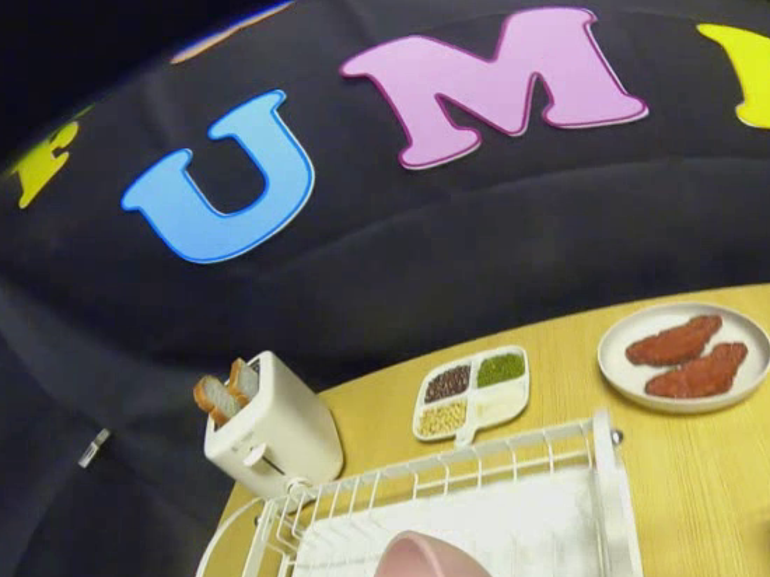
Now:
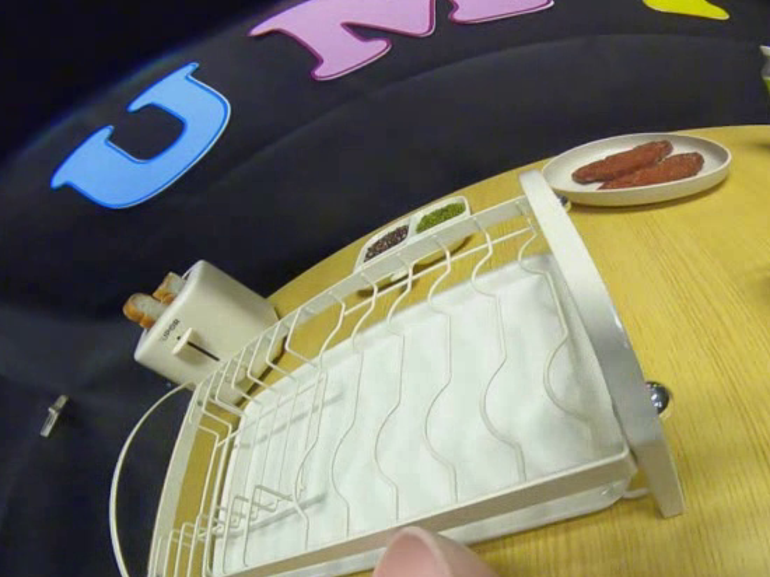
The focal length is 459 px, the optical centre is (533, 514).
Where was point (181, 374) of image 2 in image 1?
[248, 480]
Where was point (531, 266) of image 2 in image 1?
[578, 478]
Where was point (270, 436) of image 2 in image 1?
[331, 566]
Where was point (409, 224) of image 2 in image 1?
[471, 366]
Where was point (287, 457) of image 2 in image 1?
out of view
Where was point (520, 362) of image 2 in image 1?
[557, 568]
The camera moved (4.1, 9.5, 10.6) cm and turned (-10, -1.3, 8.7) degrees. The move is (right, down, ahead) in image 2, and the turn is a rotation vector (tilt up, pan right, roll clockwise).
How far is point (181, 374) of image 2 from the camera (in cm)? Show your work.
Match in image 1: (248, 480)
Lens distortion: too large to triangulate
Depth ≈ 36.7 cm
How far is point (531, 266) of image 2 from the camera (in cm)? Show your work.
Match in image 1: (578, 478)
Lens distortion: too large to triangulate
Depth ≈ 31.3 cm
